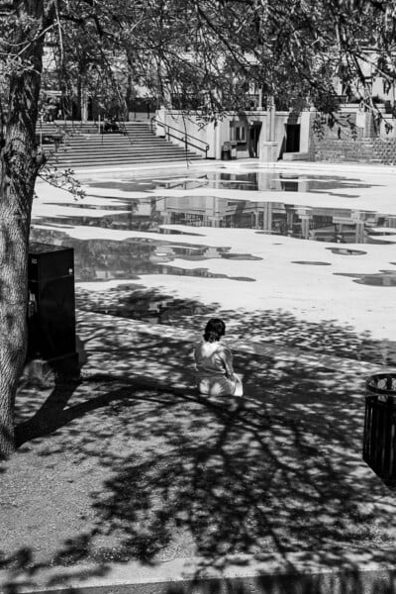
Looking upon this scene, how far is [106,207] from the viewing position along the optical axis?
31.7 meters

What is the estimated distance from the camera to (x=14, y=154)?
795 centimetres

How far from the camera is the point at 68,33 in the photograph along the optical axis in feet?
31.0

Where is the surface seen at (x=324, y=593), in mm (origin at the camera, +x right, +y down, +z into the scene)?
(860, 2020, 6316)

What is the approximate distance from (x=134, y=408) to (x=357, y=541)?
3.61 metres

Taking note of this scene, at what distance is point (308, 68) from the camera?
27.6ft

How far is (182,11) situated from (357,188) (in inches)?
1313

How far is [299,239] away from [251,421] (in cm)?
1552

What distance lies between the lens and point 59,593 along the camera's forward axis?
612 cm

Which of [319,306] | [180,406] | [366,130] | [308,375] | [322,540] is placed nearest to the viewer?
[322,540]

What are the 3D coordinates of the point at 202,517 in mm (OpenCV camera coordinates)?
(34, 1699, 7176)

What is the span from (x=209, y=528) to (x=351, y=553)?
1094 millimetres

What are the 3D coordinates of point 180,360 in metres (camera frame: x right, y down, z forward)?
(-0.23, 0.84, 12.20)

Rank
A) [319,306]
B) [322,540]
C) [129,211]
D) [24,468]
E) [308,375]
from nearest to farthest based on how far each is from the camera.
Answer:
[322,540] < [24,468] < [308,375] < [319,306] < [129,211]

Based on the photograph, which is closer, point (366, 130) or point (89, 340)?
point (89, 340)

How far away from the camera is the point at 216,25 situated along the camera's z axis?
396 inches

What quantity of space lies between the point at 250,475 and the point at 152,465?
34.1 inches

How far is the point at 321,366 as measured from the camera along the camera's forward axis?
12185 millimetres

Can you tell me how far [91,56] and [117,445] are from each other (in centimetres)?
427

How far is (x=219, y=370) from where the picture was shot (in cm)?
1020

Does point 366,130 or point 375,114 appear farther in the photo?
point 366,130

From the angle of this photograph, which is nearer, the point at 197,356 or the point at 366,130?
the point at 197,356

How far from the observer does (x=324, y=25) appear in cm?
862
